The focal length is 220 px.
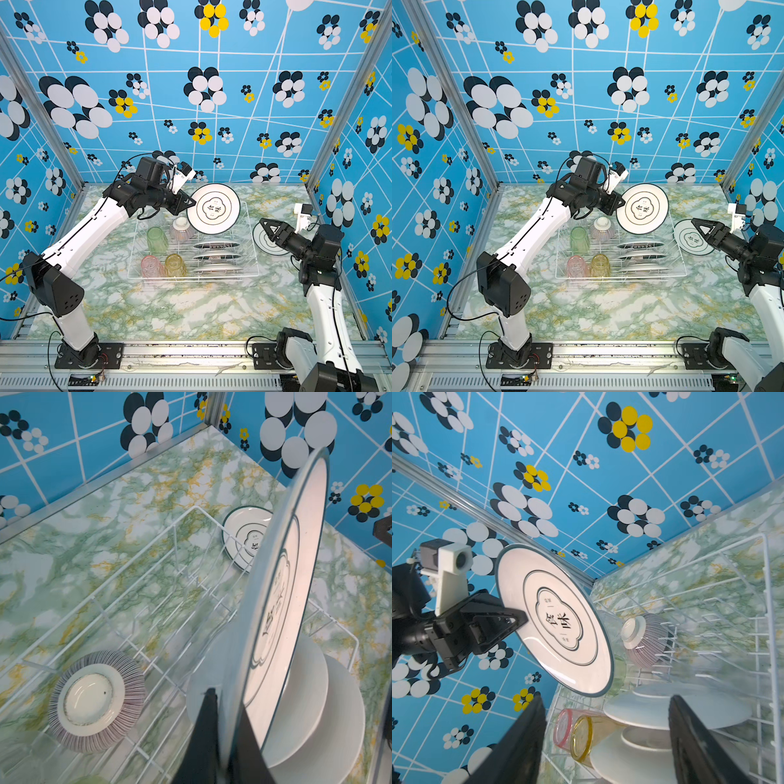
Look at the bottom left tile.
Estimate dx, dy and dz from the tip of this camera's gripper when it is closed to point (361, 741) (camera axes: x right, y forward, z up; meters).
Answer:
(0.159, 0.119, -0.102)

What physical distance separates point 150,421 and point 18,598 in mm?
435

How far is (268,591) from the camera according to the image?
65 mm

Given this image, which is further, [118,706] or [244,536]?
[244,536]

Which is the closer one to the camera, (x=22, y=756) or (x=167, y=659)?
(x=22, y=756)

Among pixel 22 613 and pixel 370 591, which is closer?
pixel 22 613

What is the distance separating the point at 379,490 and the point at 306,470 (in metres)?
0.600

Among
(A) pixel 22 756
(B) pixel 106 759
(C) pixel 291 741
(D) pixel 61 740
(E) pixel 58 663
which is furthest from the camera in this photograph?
(E) pixel 58 663

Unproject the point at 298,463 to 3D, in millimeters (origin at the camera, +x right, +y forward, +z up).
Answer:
(288, 568, 326)

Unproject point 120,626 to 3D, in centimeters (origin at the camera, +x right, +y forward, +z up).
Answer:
(-12.0, 38.3, -5.7)

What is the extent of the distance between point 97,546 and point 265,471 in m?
0.470

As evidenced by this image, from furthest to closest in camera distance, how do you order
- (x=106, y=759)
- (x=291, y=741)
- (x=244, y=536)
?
1. (x=244, y=536)
2. (x=106, y=759)
3. (x=291, y=741)

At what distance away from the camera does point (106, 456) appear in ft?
1.599

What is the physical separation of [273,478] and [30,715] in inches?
26.36

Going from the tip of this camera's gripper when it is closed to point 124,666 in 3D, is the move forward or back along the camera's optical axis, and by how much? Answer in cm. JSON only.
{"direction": "forward", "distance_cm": 20.9}

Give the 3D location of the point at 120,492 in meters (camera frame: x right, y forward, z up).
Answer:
(-0.155, 0.478, 0.193)

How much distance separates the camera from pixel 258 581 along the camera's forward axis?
6.7 centimetres

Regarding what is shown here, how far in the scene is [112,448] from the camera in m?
0.486

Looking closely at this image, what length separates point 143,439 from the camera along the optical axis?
20.84 inches

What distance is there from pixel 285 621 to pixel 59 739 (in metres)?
0.278

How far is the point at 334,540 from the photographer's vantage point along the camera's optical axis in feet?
1.764

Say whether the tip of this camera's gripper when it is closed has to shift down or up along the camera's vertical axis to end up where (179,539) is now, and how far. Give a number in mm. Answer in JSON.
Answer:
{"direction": "up", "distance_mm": 142}

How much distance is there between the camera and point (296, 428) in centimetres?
51.8

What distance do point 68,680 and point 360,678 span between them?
0.502m

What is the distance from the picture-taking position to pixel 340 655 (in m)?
0.427

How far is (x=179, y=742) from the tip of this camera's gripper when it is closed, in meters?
0.294

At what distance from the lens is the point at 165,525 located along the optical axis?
1.531 ft
